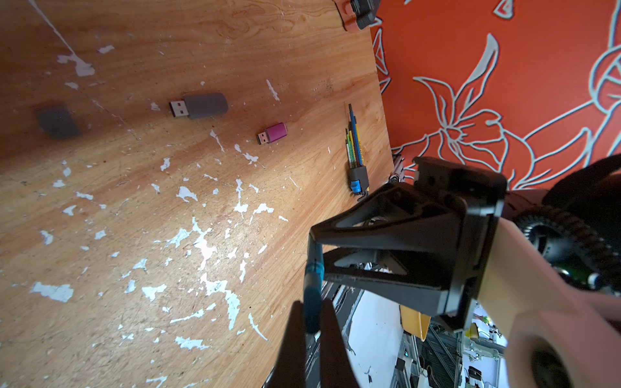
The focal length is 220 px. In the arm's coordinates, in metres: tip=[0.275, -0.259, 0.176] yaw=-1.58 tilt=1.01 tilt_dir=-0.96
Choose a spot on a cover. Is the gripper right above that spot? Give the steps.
Cover: at (312, 310)
Going straight down, the gripper lands at: (173, 256)
Error right in the image ≈ -0.006 m (measured parallel to the ground, though from here the point appears right of the landing spot)
Error up in the image ≈ 0.004 m
Image right, in the arm's axes = (cos(yaw), sin(yaw)) = (cos(-1.58), sin(-1.58)) = (-0.009, -1.000)
Image up, in the arm's axes = (-sin(yaw), cos(yaw)) = (1.000, -0.009)
Move = error right · image right + error up · image up = -0.006 · (-0.009, -1.000) + 0.004 · (1.000, -0.009) = (0.004, 0.006) m
Goal = tip + move = (0.275, -0.259) + (0.004, 0.006) = (0.279, -0.253) m
Length of the move = √(0.004² + 0.006²) = 0.007 m
Lined up (within 0.02 m)? 0.007 < 0.02, so yes
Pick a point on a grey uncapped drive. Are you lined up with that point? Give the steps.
Grey uncapped drive: at (200, 106)
Going straight down, the gripper lands at: (173, 256)
Error right in the image ≈ 0.015 m
Error up in the image ≈ 0.126 m
Image right, in the arm's axes = (cos(yaw), sin(yaw)) = (cos(-1.58), sin(-1.58)) = (-0.009, -1.000)
Image up, in the arm's axes = (-sin(yaw), cos(yaw)) = (1.000, -0.009)
Move = error right · image right + error up · image up = 0.015 · (-0.009, -1.000) + 0.126 · (1.000, -0.009) = (0.126, -0.016) m
Goal = tip + move = (0.275, -0.259) + (0.126, -0.016) = (0.401, -0.275) m
Length of the move = √(0.126² + (-0.016)²) = 0.127 m
Lined up (within 0.02 m)? 0.127 ≥ 0.02, so no
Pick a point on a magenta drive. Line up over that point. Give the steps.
Magenta drive: at (272, 133)
Going straight down, the gripper lands at: (173, 256)
Error right in the image ≈ 0.102 m
Error up in the image ≈ 0.122 m
Image right, in the arm's axes = (cos(yaw), sin(yaw)) = (cos(-1.58), sin(-1.58)) = (-0.009, -1.000)
Image up, in the arm's axes = (-sin(yaw), cos(yaw)) = (1.000, -0.009)
Move = error right · image right + error up · image up = 0.102 · (-0.009, -1.000) + 0.122 · (1.000, -0.009) = (0.121, -0.103) m
Goal = tip + move = (0.275, -0.259) + (0.121, -0.103) = (0.396, -0.362) m
Length of the move = √(0.121² + (-0.103)²) = 0.159 m
Already lined up (within 0.02 m)? 0.159 ≥ 0.02, so no
